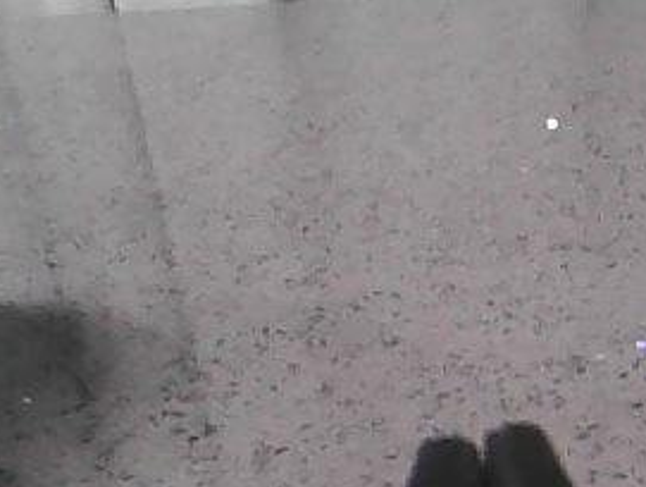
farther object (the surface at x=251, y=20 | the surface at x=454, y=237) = surface at x=251, y=20
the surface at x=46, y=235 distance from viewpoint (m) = 0.404
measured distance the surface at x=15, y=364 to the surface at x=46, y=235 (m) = 0.083
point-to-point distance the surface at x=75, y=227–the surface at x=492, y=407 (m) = 0.186
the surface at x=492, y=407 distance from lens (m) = 0.272
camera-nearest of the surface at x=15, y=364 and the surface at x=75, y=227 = surface at x=15, y=364
